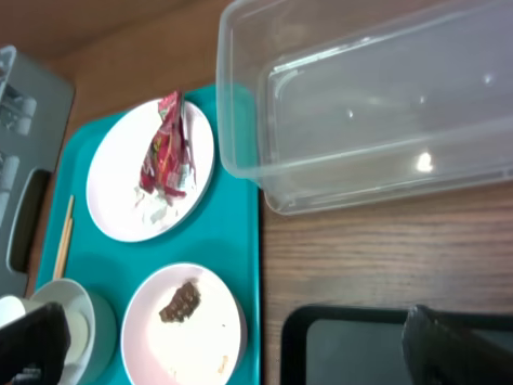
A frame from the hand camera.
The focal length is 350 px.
> What's the approach distance from the fingertips to the large white round plate at <118, 158>? Roughly is fine. Use a full sentence.
In the gripper's forward direction, the gap from the tips to the large white round plate at <118, 158> measures 36 centimetres.
> Measure how far the white cup is from the gripper's fingertips. Roughly is fine. Use a full sentence.
The straight-line distance between the gripper tips and the white cup is 33 centimetres.
> Could you estimate how far the big teal serving tray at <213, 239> is from the camera? Roughly is fine. Use a full sentence.
The picture puts the big teal serving tray at a depth of 37 centimetres.
> Please say if the red snack wrapper is on the left or right of the tool. Use a full sentence.
In the photo, the red snack wrapper is found to the left of the gripper.
> gripper has to go left to reach the large white round plate at <118, 158>? (Y/N)
Y.
> Need the left-right offset of the big teal serving tray wrt the fingertips. Roughly is fine. Use a full sentence.
Centering the tool tip on the big teal serving tray calls for a sideways translation of 2 centimetres left.
